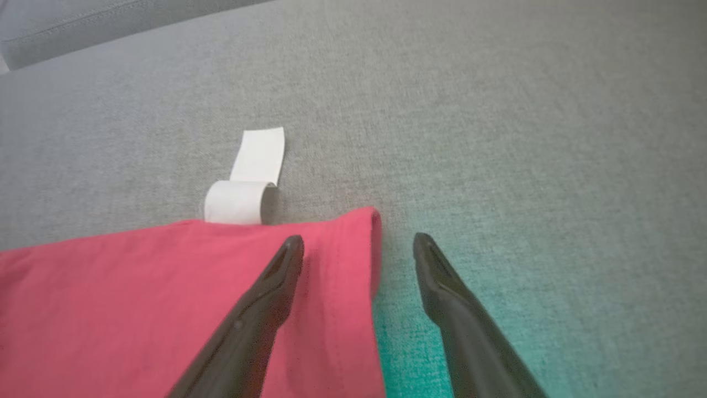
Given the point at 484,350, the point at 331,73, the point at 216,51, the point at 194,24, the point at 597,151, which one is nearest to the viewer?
the point at 484,350

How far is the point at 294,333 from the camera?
10.3 cm

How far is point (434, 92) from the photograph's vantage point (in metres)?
0.155

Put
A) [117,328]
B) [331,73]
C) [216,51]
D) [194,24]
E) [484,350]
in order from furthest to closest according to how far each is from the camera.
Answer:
[194,24], [216,51], [331,73], [117,328], [484,350]

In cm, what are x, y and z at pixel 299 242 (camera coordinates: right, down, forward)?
(-2.1, 0.8, 10.4)

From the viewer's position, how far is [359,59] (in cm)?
17.2

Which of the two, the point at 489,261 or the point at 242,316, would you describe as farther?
the point at 489,261

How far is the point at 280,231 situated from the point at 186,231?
4.5 cm

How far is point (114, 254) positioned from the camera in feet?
0.410

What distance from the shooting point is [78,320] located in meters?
0.114

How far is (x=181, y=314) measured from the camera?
111mm

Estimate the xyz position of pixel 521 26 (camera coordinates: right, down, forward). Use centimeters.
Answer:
(11.3, -13.1, 17.7)

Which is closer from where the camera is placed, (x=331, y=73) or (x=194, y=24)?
(x=331, y=73)

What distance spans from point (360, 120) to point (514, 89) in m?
0.089

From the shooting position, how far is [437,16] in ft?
0.621

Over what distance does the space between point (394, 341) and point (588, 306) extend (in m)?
0.080

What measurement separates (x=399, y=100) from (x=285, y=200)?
0.086 m

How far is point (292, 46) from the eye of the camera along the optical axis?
0.185 m

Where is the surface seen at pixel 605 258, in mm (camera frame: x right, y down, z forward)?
(108, 16, 113)

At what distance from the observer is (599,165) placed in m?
0.130

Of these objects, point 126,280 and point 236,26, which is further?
point 236,26

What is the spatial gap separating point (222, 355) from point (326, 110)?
0.133m

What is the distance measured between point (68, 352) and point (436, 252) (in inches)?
6.17
